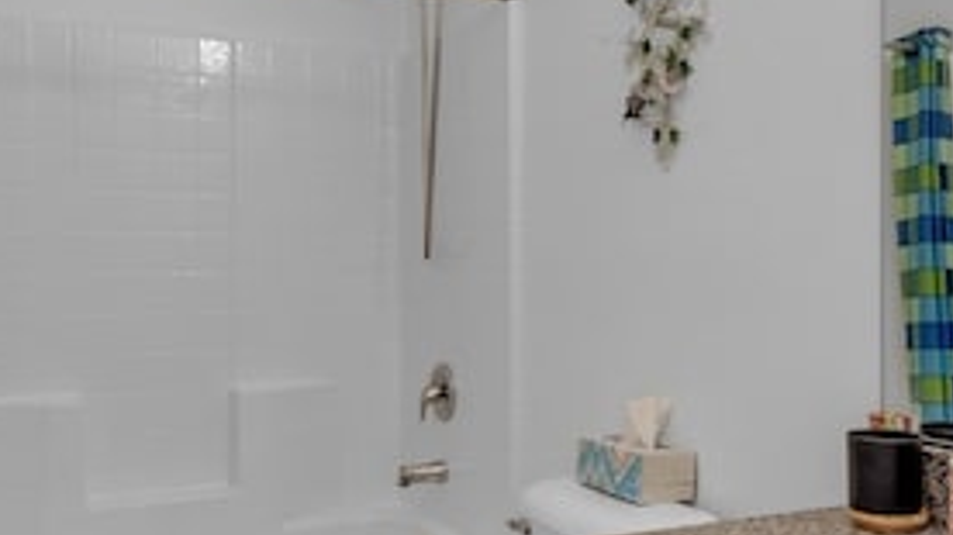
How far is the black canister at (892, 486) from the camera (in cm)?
122.3
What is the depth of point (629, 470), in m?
1.716
